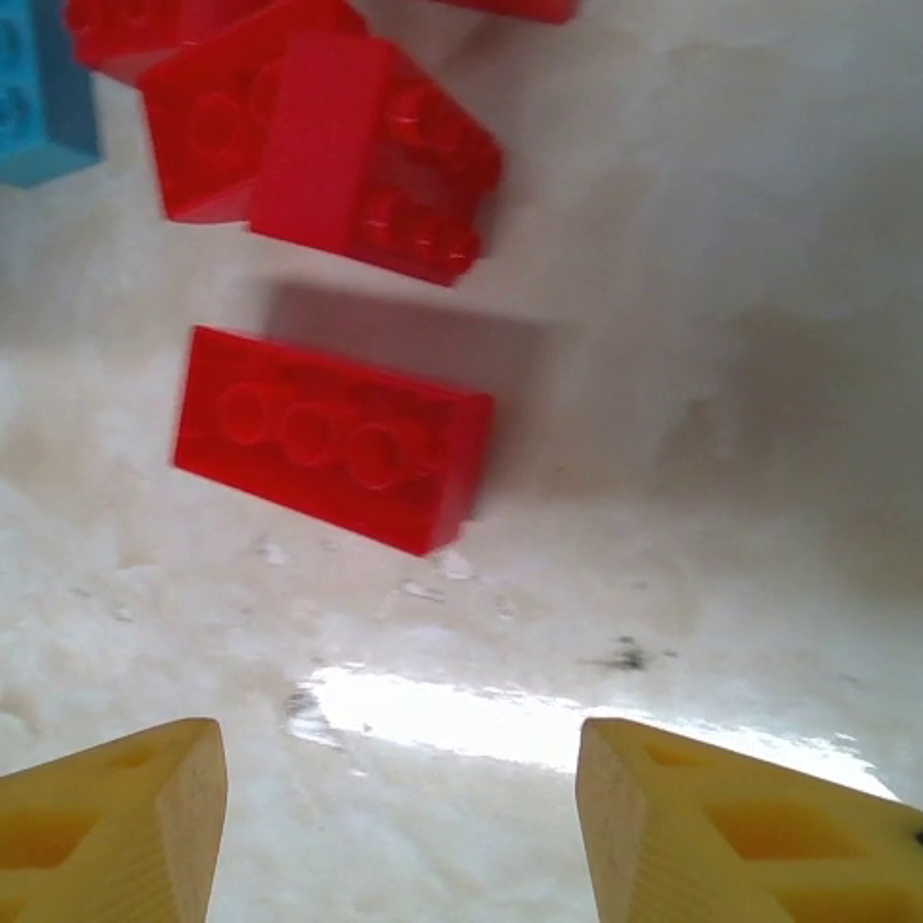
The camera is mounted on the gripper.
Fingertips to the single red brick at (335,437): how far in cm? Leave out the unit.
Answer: 7.2
